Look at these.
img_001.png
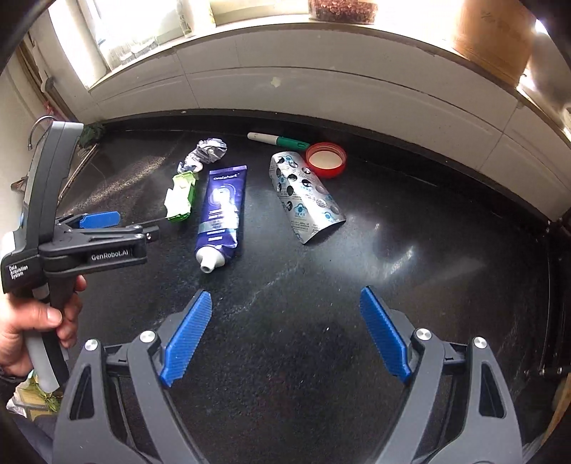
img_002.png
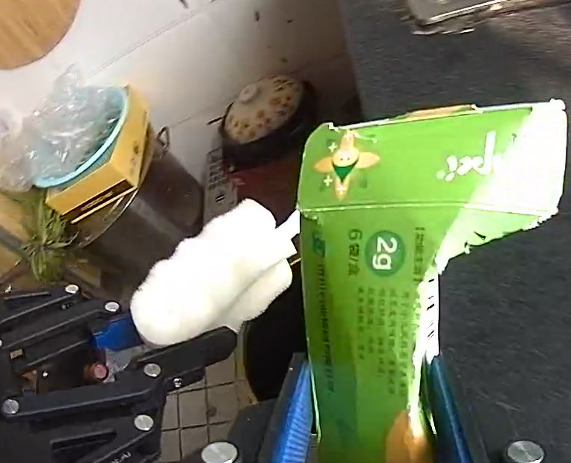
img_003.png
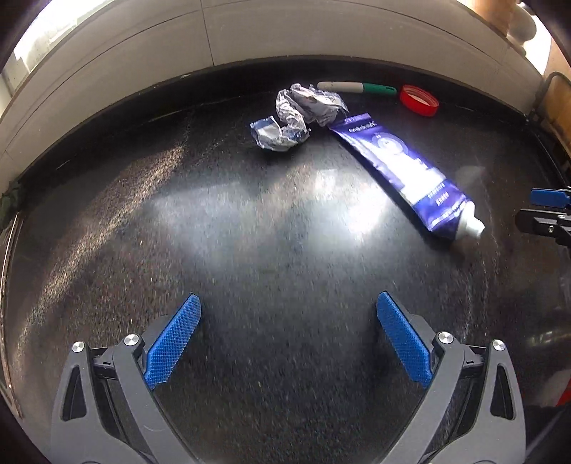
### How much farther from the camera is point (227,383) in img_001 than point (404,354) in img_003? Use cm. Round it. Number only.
10

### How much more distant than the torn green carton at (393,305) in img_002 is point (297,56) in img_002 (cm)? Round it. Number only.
106

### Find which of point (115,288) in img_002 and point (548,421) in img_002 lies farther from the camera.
point (115,288) in img_002

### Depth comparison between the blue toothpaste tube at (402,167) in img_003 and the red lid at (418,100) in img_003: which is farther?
red lid

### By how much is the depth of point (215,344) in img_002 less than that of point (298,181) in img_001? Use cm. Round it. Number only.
4

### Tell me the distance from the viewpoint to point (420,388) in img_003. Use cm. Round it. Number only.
9

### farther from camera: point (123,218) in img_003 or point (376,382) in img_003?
point (123,218) in img_003

